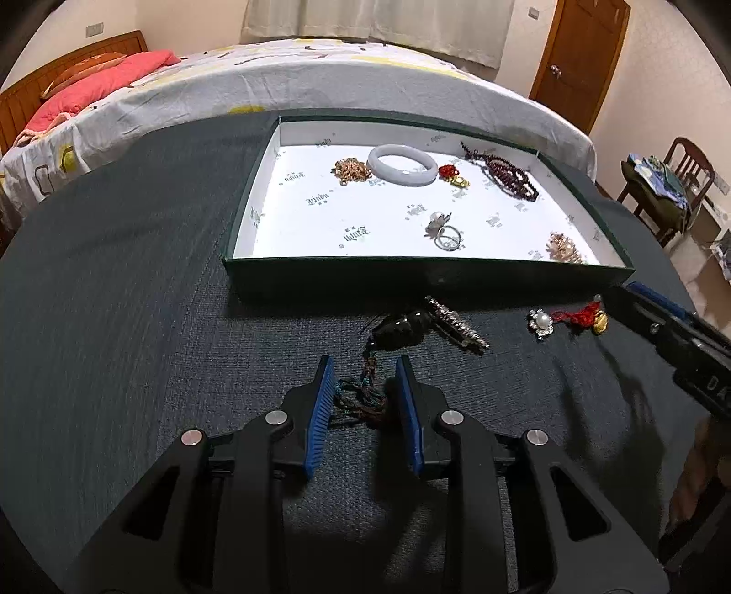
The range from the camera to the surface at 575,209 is 0.245 metres.
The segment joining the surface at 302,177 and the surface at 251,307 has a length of 0.133 metres.
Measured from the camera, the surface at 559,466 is 0.050 metres away.
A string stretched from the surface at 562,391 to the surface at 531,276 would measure 0.076 metres.
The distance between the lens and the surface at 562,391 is 0.135 metres.
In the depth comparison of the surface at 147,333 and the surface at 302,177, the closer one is the surface at 147,333.
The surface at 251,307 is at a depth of 0.147 metres.
